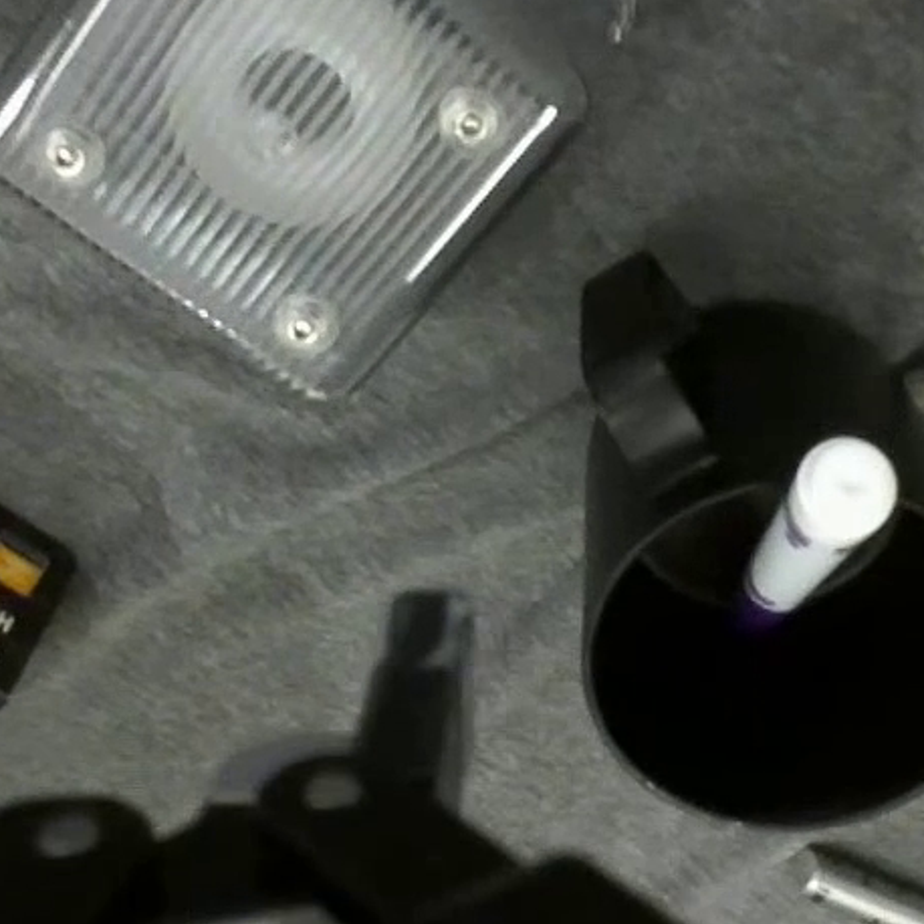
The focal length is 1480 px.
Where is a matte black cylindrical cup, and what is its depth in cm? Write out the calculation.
Position in the image: (805, 376)
Endpoints: (794, 304), (798, 831)
Apparent size = sqrt((798 - 794)^2 + (831 - 304)^2) = 527 px
Real size: about 12.8 cm
Depth = focal length * real size / apparent size = 1480 * 12.8 / 527 = 35.9 cm
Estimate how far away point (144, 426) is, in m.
0.385
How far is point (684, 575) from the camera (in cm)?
36.9
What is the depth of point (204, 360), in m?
0.374
